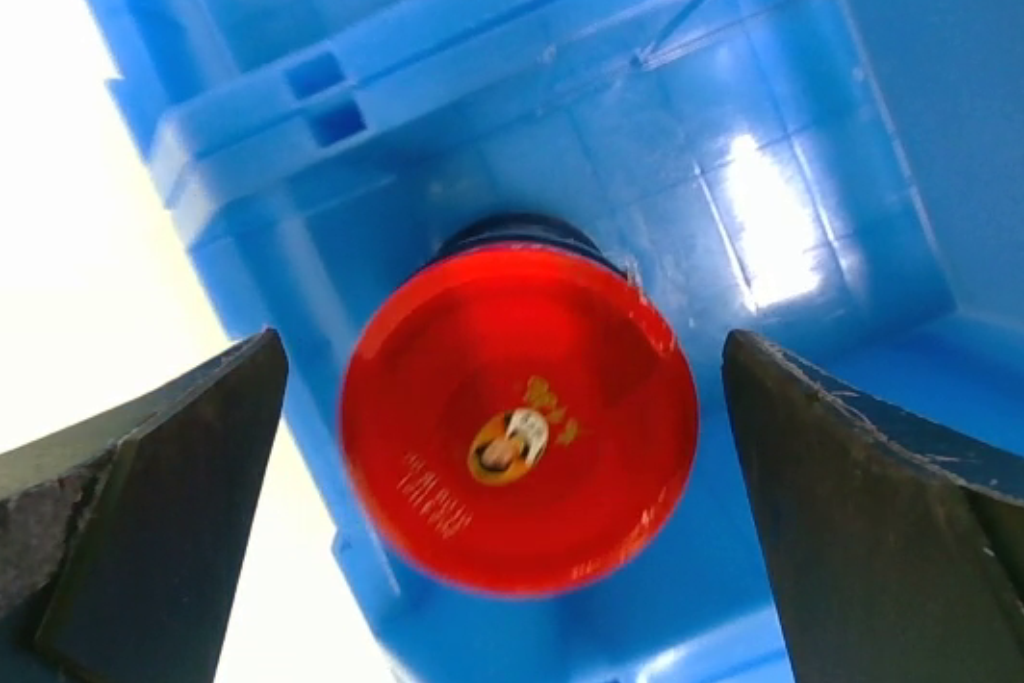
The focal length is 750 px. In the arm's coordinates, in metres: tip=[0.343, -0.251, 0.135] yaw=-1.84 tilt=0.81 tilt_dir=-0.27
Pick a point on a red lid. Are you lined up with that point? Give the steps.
Red lid: at (518, 395)
Spot straight below the gripper: (501, 351)
Error right in the image: about 0.003 m
Error up in the image: about -0.006 m
Image right, in the arm's axes = (cos(yaw), sin(yaw)) = (cos(-1.84), sin(-1.84)) = (-0.266, -0.964)
Image up, in the arm's axes = (-sin(yaw), cos(yaw)) = (0.964, -0.266)
Move = error right * image right + error up * image up = 0.003 * (-0.266, -0.964) + (-0.006) * (0.964, -0.266) = (-0.007, -0.001) m
Goal = tip + move = (0.343, -0.251) + (-0.007, -0.001) = (0.336, -0.252) m
Length of the move = sqrt((-0.007)^2 + (-0.001)^2) = 0.007 m
Lined up (within 0.02 m)? 0.007 < 0.02, so yes
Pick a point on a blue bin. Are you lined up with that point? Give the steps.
Blue bin: at (788, 43)
Spot straight below the gripper: (501, 351)
Error right in the image: about 0.098 m
Error up in the image: about 0.085 m
Image right, in the arm's axes = (cos(yaw), sin(yaw)) = (cos(-1.84), sin(-1.84)) = (-0.266, -0.964)
Image up, in the arm's axes = (-sin(yaw), cos(yaw)) = (0.964, -0.266)
Move = error right * image right + error up * image up = 0.098 * (-0.266, -0.964) + 0.085 * (0.964, -0.266) = (0.056, -0.117) m
Goal = tip + move = (0.343, -0.251) + (0.056, -0.117) = (0.399, -0.368) m
Length of the move = sqrt(0.056^2 + (-0.117)^2) = 0.130 m
Lined up (within 0.02 m)? 0.130 >= 0.02, so no
